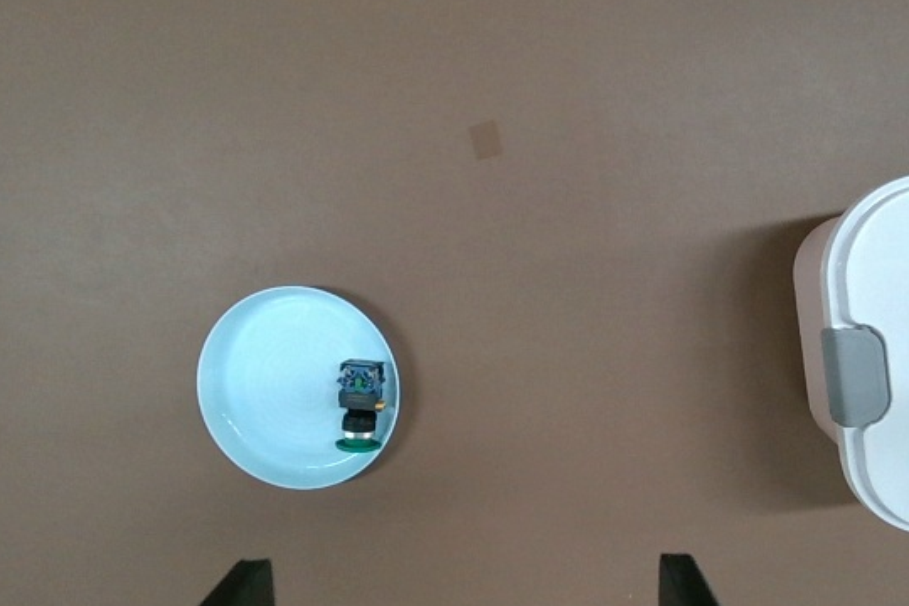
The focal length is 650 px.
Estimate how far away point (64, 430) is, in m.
0.617
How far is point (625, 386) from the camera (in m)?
0.577
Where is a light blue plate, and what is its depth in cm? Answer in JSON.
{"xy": [273, 352], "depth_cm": 59.2}
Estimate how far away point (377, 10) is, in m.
0.553
